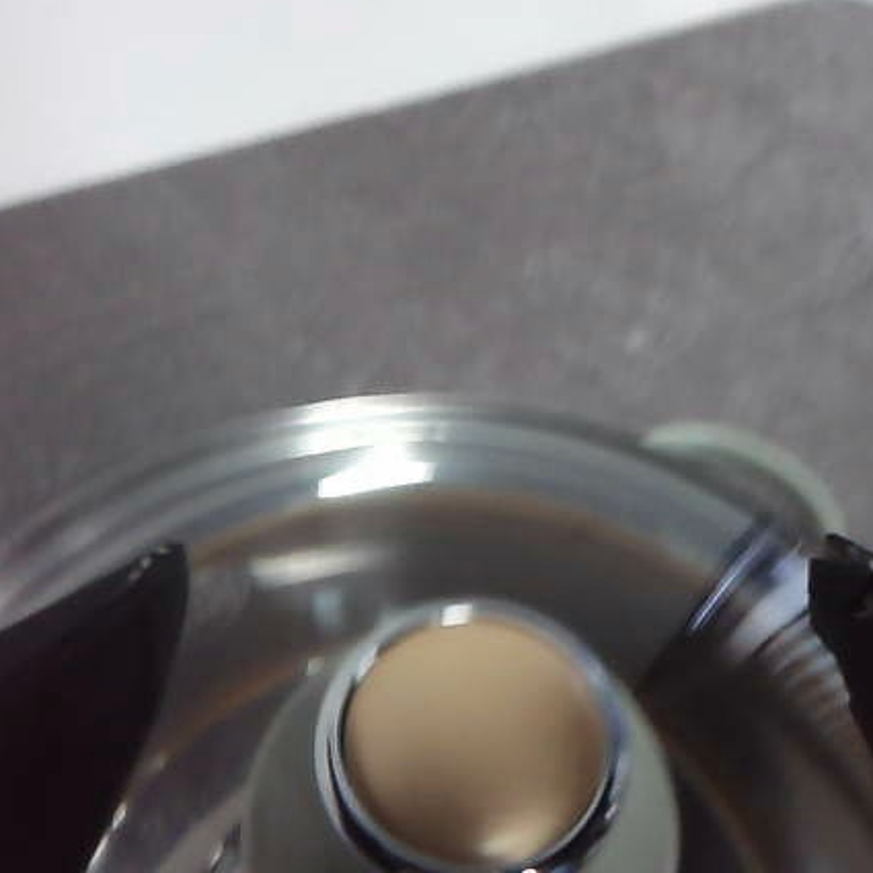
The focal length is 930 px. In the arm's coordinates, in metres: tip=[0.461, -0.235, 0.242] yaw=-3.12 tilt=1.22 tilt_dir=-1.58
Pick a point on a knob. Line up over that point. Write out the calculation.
Knob: pixel (471, 742)
Going straight down, the gripper lands at: (490, 687)
Error right in the picture ≈ -0.003 m
Error up in the picture ≈ -0.009 m
Picture right, in the arm's axes = (cos(yaw), sin(yaw)) = (cos(-3.12), sin(-3.12)) = (-1.000, -0.022)
Picture up, in the arm's axes = (-sin(yaw), cos(yaw)) = (0.022, -1.000)
Move = error right × picture right + error up × picture up = -0.003 × (-1.000, -0.022) + (-0.009) × (0.022, -1.000) = (0.003, 0.009) m
New position = tip + move = (0.461, -0.235) + (0.003, 0.009) = (0.464, -0.226) m
Distance to move = √(0.003² + 0.009²) = 0.009 m
Lined up before moving (within 0.02 m)? 0.009 < 0.02, so yes
